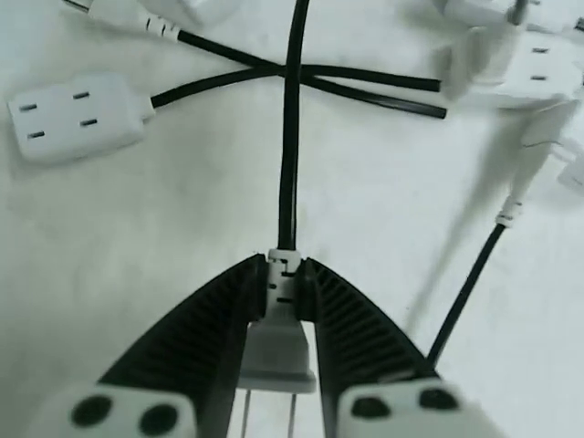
deeper object, the white two-prong plug at (275, 342) vs the white outlet socket at (74, 119): The white outlet socket.
closer: the point at (287, 357) or the point at (78, 322): The point at (287, 357).
3D distance between the white outlet socket at (74, 119) and the white two-prong plug at (275, 342): 13.9cm.
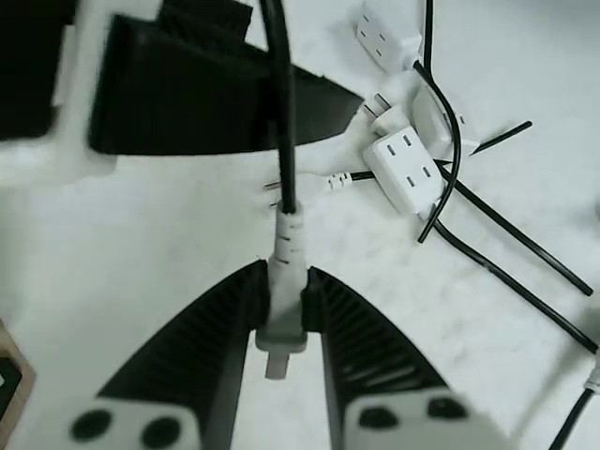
deeper object, the point at (511, 13) vs the grey-white two-prong plug at (279, 315): The point at (511, 13).
3D distance between the point at (511, 13) and the grey-white two-prong plug at (279, 315): 33.0cm.
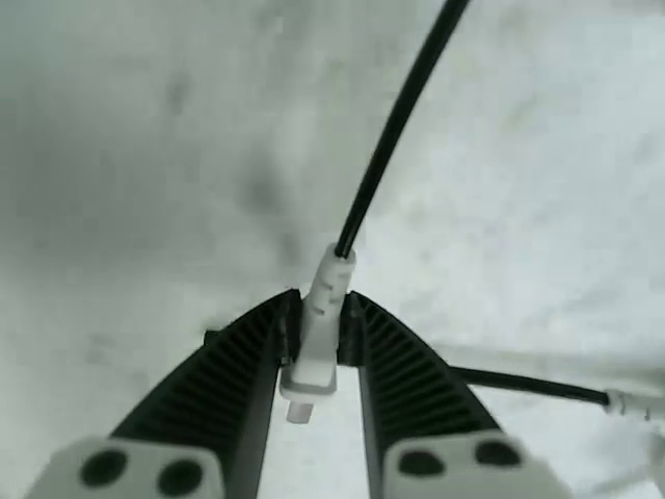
deeper object, the white plug at (310, 362) vs the point at (431, 384): The white plug at (310, 362).
3D distance between the white plug at (310, 362) and the point at (570, 338): 8.2cm.
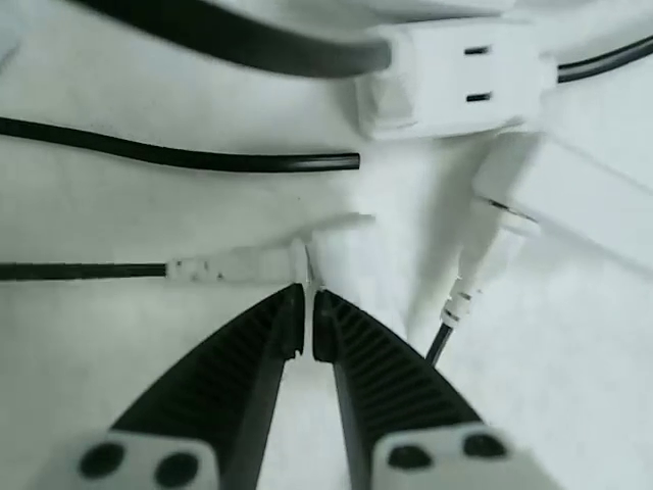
deeper object, the white plug at (240, 266) vs the white outlet socket at (459, 76): The white plug.
3D distance between the white outlet socket at (459, 76) and the white plug at (240, 266): 8.8cm.
